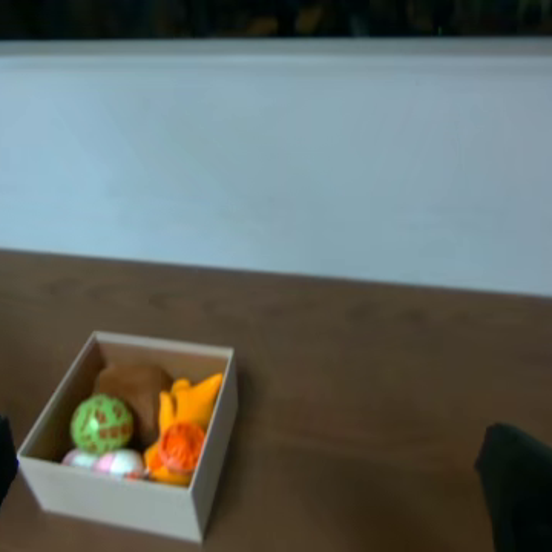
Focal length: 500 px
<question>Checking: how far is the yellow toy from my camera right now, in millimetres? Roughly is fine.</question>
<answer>580</answer>
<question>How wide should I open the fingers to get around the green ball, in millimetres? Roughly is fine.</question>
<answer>64</answer>
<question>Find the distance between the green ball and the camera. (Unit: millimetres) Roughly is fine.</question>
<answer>529</answer>
